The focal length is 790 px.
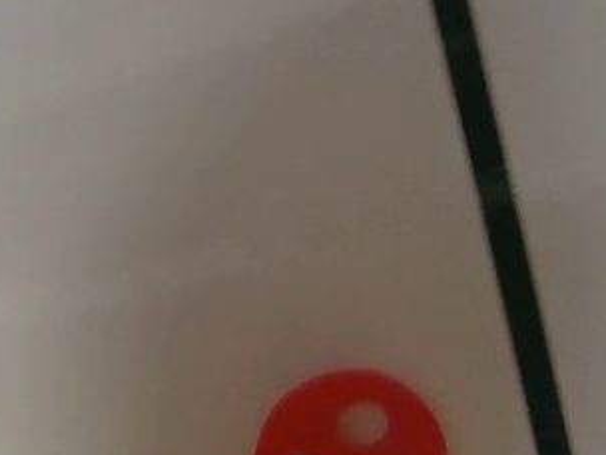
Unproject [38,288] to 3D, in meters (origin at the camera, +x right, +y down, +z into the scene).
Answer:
(-0.032, 0.007, 0.093)

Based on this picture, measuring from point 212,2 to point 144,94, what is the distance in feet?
0.04

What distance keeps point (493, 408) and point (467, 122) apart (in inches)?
1.27

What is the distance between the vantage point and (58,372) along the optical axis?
93mm

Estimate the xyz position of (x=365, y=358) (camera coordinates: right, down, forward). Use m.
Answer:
(0.007, 0.015, 0.092)

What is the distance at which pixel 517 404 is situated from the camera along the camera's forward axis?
92 mm

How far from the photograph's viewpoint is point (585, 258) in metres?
0.09

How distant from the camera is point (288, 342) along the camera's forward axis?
9.2 cm

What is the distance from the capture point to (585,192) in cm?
9.0

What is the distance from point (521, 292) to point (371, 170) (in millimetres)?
22

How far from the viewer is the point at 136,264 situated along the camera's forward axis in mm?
92

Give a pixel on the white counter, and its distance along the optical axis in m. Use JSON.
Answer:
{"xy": [70, 136], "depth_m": 0.091}

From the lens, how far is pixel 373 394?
0.298ft

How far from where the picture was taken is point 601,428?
0.09m

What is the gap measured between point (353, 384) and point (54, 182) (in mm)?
42
